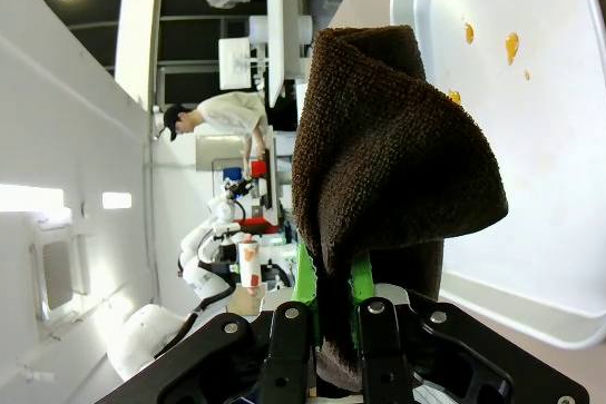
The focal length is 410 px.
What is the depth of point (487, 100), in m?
0.34
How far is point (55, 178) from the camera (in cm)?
268.9
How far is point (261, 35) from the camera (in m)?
5.18
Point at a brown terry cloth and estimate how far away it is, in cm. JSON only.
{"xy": [397, 170], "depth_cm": 11.5}
